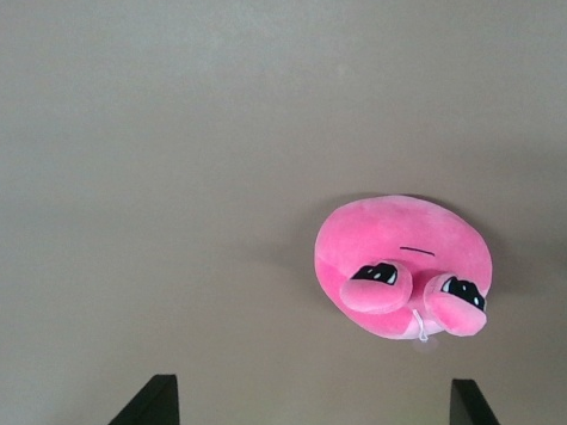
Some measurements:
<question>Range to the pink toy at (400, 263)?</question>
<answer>42.5cm</answer>
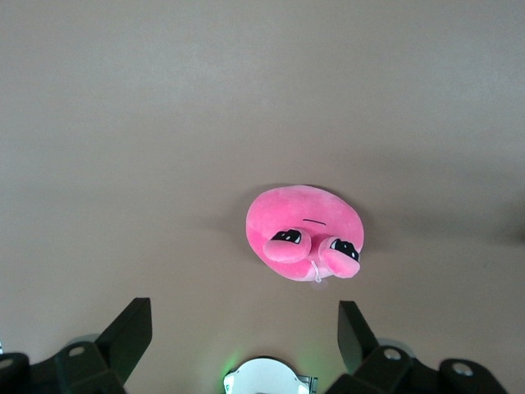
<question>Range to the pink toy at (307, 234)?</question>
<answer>42.4cm</answer>
